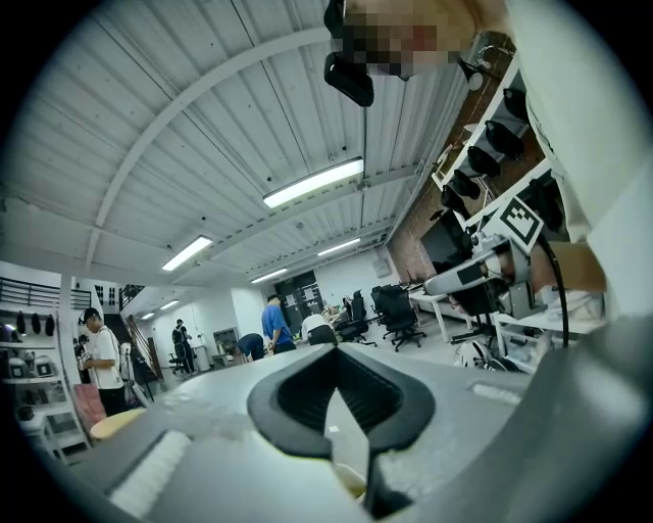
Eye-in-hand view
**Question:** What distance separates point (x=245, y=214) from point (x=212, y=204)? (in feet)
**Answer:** Roughly 1.7 feet

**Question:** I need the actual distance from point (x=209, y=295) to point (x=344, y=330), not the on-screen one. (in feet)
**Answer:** Roughly 13.1 feet

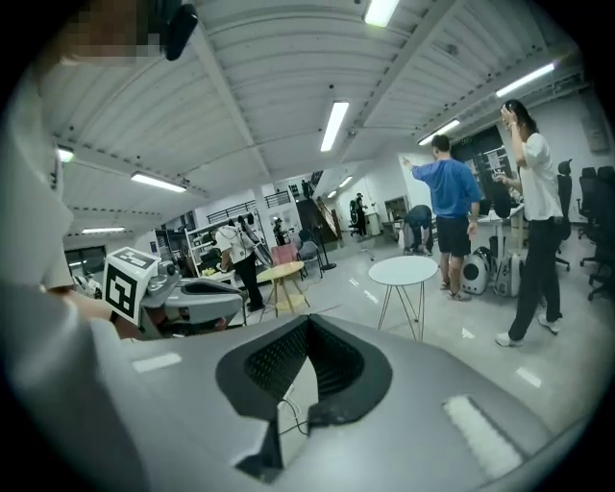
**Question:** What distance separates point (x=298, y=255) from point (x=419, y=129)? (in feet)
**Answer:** Roughly 14.3 feet

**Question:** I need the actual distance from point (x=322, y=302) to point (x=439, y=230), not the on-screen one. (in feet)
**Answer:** Roughly 5.8 feet

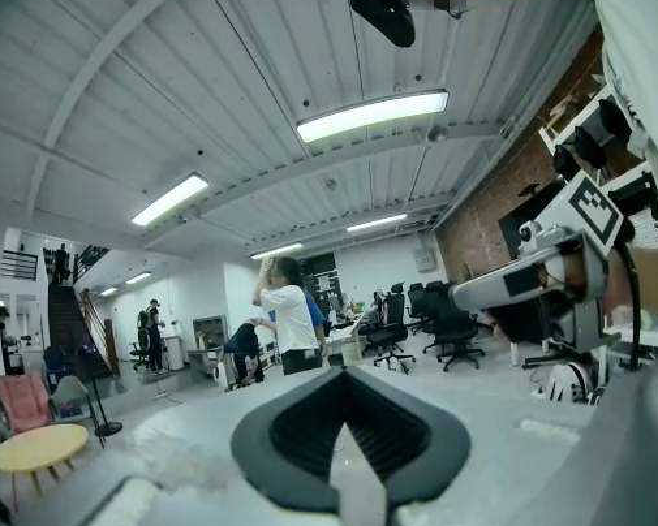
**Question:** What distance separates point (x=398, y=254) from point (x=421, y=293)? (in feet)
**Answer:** Roughly 3.4 feet

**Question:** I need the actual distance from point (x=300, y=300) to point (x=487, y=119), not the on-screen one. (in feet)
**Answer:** Roughly 9.5 feet

